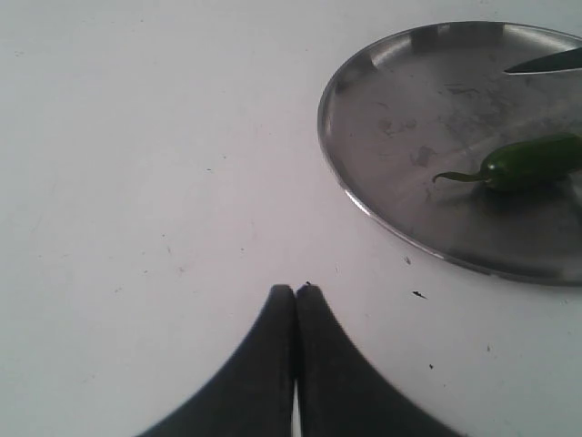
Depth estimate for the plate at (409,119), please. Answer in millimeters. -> 330 millimeters.
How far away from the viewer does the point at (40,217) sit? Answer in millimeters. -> 288 millimeters.
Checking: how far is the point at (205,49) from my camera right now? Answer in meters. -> 0.430 meters.
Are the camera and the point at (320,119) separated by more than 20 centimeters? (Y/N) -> Y.
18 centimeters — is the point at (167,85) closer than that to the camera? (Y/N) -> N.
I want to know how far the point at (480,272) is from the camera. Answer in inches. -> 9.4 inches.
